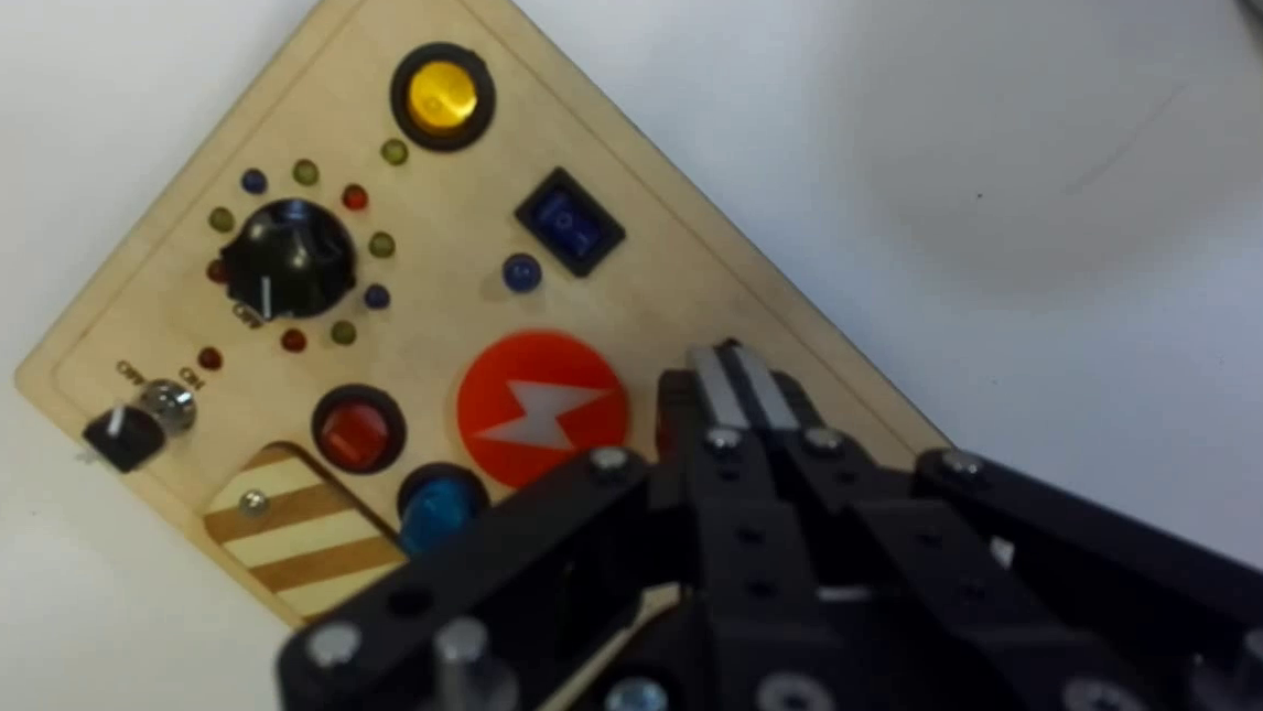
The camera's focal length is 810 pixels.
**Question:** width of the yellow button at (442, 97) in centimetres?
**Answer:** 1.4 cm, roughly.

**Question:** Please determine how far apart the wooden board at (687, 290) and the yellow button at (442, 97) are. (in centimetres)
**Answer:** Roughly 6.7 cm in a straight line.

